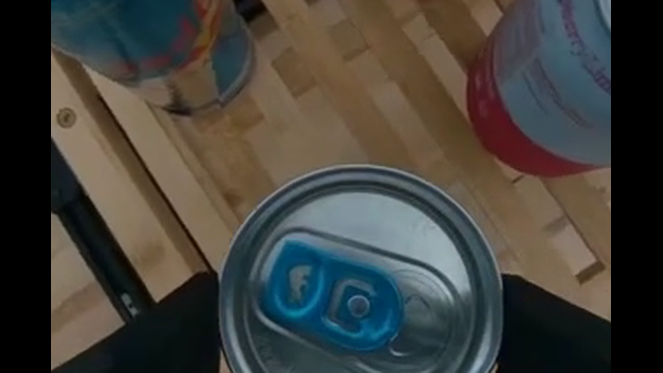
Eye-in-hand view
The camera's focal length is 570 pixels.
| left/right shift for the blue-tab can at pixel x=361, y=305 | Left by 0.2 centimetres |
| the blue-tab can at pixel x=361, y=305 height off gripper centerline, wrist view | Up by 0.3 centimetres |
